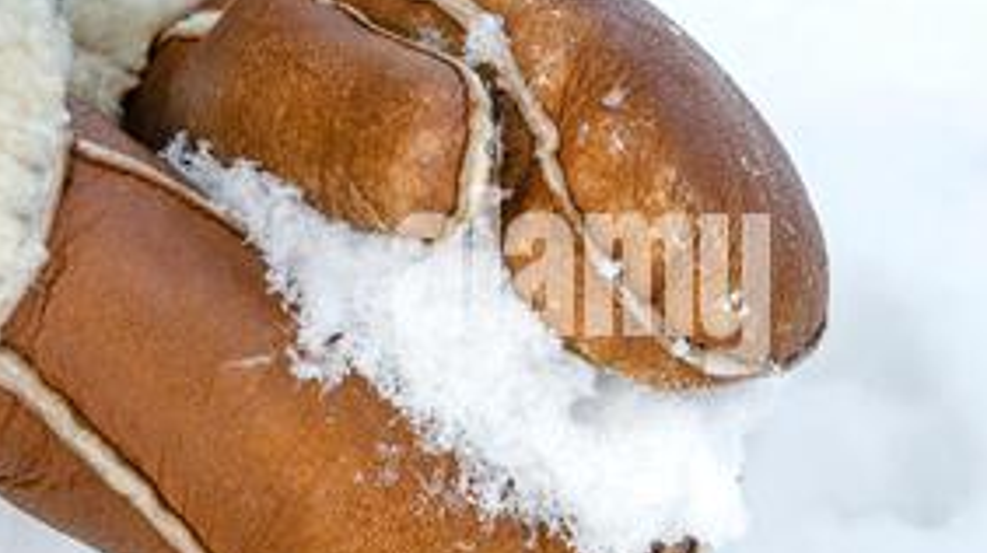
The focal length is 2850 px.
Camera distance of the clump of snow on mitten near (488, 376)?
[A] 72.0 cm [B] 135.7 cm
A
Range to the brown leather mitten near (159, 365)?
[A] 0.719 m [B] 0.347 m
A
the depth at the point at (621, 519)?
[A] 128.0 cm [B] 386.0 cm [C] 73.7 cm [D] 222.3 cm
C
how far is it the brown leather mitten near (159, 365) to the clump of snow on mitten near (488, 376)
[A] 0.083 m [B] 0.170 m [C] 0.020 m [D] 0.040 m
A
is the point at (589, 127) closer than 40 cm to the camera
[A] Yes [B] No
B
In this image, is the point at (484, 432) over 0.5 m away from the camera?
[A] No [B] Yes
B
